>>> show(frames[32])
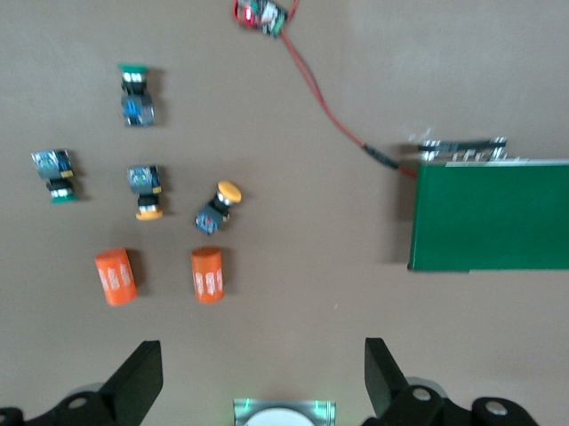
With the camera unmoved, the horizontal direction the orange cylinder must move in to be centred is right.
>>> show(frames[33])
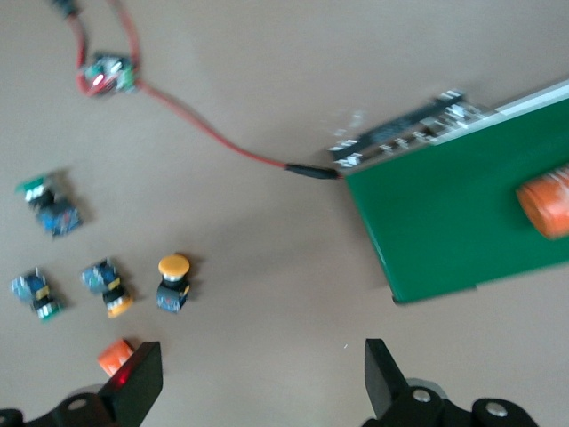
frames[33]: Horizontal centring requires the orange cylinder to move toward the left.
